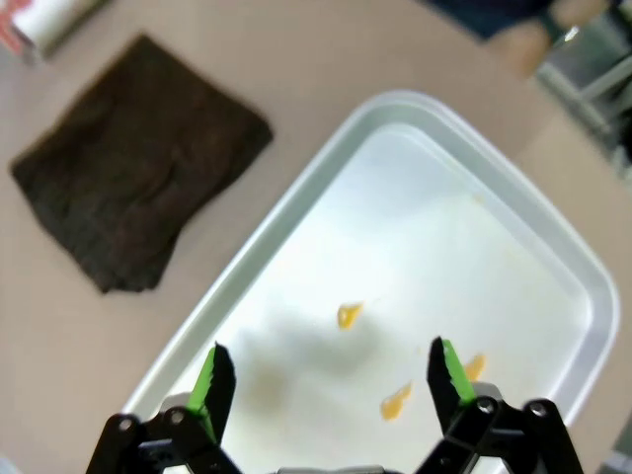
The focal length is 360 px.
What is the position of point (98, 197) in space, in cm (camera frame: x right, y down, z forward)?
(-15.2, -3.2, 21.9)

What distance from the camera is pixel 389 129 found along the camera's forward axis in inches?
10.15

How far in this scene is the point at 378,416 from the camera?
233mm

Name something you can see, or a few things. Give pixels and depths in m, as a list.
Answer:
- silver tray [553,247]: 0.260 m
- cloth [138,163]: 0.228 m

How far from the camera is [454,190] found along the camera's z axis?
26.0cm

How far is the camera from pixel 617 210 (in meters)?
0.282

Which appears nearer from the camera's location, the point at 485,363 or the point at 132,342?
the point at 132,342

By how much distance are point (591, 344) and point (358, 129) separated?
0.277 m

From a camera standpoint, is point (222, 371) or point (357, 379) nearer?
point (222, 371)

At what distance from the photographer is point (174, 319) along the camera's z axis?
0.228 metres

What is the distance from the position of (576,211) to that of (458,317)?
16.3cm

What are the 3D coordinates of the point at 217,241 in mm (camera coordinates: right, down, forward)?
(-66, -1, 238)

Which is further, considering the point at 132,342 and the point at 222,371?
the point at 132,342

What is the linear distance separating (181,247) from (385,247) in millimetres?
141

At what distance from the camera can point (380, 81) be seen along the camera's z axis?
0.268m

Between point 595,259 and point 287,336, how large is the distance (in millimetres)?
268

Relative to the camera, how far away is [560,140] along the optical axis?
11.12 inches

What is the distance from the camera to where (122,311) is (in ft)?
0.737
